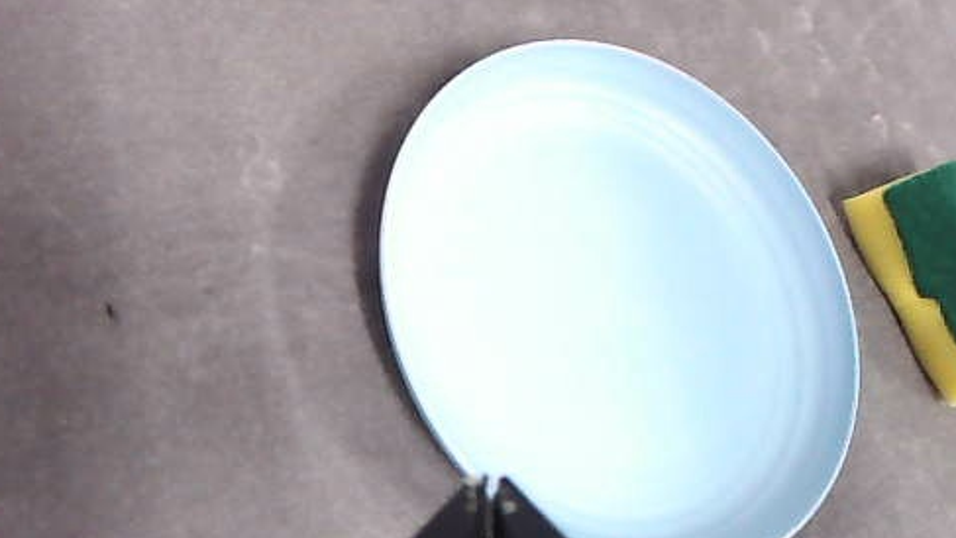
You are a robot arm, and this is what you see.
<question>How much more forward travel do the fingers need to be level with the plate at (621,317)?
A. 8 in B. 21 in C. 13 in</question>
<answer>A</answer>
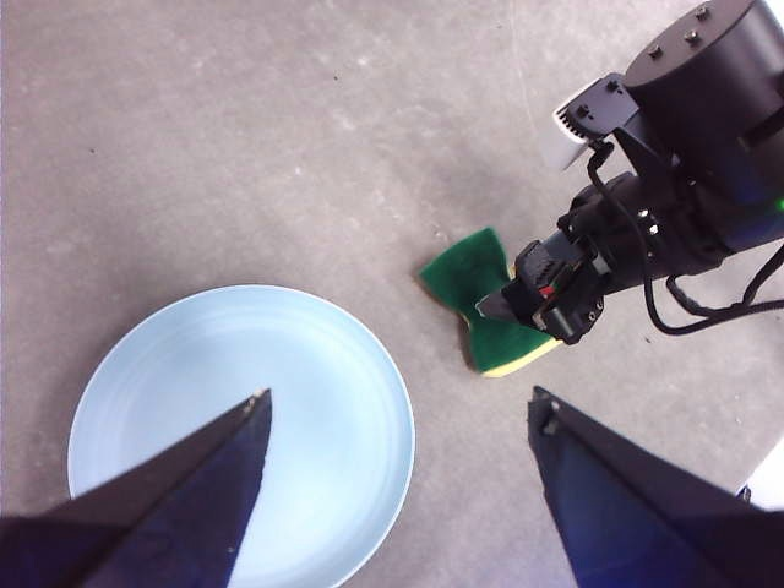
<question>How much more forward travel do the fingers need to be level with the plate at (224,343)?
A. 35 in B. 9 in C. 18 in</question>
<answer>B</answer>
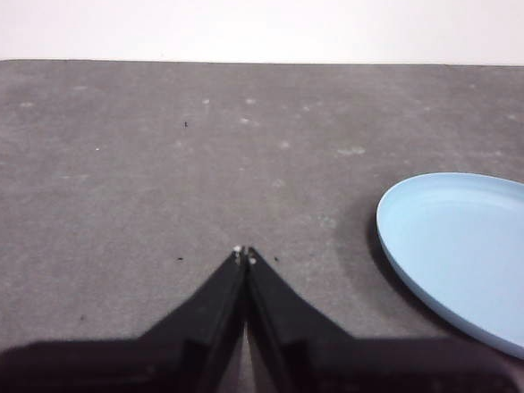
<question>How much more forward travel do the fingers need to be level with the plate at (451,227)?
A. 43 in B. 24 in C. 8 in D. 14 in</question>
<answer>C</answer>
